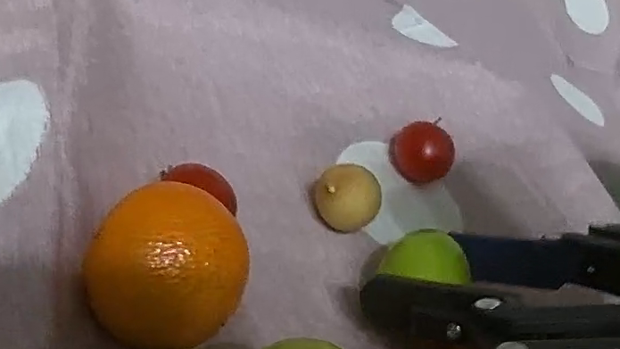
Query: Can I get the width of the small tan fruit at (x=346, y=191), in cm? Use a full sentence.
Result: From the image, the width of the small tan fruit at (x=346, y=191) is estimated at 3 cm.
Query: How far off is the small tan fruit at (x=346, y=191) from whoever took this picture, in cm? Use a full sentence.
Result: The small tan fruit at (x=346, y=191) sits 21 cm from the camera.
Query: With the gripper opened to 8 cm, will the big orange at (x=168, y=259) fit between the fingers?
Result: yes
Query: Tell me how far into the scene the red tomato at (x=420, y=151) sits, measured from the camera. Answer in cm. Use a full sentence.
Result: Measured from the camera, the red tomato at (x=420, y=151) is 25 cm away.
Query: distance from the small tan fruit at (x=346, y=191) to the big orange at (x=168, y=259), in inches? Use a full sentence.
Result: The actual distance between the small tan fruit at (x=346, y=191) and the big orange at (x=168, y=259) is close to 4 in.
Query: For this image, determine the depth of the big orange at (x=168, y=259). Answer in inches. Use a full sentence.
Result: From the viewpoint of this photo, the big orange at (x=168, y=259) is 5 in away.
